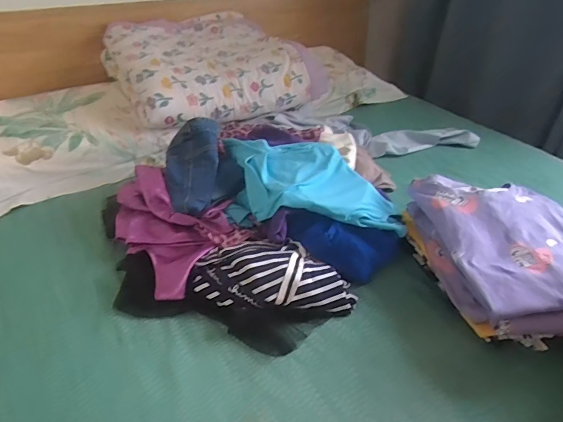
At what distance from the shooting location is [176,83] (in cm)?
105.7

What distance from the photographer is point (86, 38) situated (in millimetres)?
1218

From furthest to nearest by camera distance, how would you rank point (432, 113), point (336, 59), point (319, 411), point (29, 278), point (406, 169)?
point (336, 59), point (432, 113), point (406, 169), point (29, 278), point (319, 411)

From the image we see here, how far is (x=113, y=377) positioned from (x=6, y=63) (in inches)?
40.32

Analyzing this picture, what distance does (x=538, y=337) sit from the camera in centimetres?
64.9

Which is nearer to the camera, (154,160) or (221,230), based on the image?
(221,230)

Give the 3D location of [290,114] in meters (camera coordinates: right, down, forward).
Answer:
(0.026, -0.280, 1.197)

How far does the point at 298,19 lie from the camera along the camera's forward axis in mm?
1883

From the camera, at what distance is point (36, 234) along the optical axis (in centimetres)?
82.5

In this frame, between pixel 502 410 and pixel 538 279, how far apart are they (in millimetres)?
197

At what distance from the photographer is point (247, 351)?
63.1 cm

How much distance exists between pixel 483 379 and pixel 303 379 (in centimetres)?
26.1

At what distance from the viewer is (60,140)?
38.71 inches

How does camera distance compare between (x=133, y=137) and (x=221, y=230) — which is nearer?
(x=221, y=230)

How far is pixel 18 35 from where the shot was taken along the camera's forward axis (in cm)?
115.0

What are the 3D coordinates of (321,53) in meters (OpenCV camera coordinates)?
(0.151, -0.603, 1.572)

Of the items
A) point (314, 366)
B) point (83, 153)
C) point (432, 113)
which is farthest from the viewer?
point (432, 113)

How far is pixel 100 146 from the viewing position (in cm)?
102.1

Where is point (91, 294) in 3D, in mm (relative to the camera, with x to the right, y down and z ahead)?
(-325, 144, 706)

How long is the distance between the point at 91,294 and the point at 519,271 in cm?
69.8

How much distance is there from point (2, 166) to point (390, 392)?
92.8 cm

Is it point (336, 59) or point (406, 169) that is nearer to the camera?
point (406, 169)

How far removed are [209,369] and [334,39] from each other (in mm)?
1689
